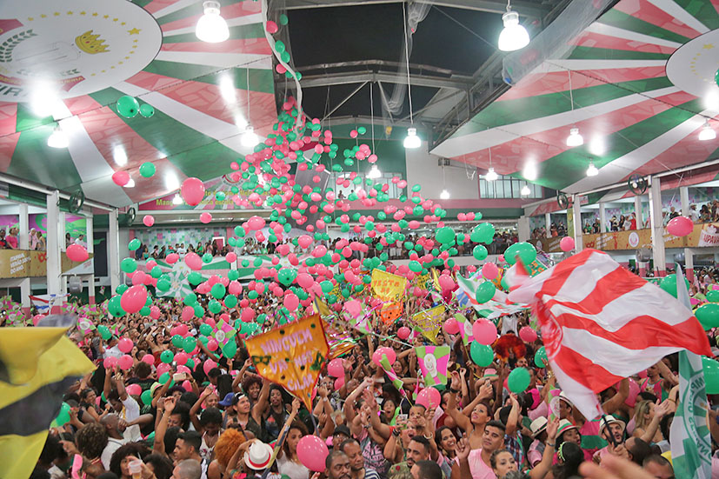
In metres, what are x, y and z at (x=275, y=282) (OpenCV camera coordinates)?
(-1.56, 0.80, 9.00)

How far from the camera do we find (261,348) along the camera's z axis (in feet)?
11.9

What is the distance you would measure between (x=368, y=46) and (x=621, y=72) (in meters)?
5.40

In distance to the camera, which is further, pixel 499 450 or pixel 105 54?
pixel 105 54

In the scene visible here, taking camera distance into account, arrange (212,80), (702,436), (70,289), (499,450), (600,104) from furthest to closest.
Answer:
1. (70,289)
2. (600,104)
3. (212,80)
4. (499,450)
5. (702,436)

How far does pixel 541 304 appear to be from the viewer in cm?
335

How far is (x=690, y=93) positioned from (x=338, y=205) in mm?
6483

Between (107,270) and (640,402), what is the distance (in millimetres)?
20426

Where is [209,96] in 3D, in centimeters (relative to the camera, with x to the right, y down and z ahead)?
(-245, -235, 798)

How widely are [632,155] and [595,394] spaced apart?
35.3 ft

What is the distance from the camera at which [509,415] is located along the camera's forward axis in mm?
3559

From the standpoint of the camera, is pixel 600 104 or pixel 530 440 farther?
pixel 600 104

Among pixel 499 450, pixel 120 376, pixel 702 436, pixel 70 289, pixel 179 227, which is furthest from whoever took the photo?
pixel 179 227

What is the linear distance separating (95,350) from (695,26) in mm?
9003

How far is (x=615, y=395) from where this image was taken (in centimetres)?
390

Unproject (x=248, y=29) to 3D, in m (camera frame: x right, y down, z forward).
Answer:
(-1.38, -2.59, 6.04)

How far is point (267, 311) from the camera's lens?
382 inches

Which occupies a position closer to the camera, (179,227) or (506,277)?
(506,277)

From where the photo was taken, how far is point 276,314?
8.48 metres

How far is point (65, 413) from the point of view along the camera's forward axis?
356 cm

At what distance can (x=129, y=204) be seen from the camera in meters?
16.1

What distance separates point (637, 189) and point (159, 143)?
12600 millimetres

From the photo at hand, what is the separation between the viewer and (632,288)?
3.08 meters
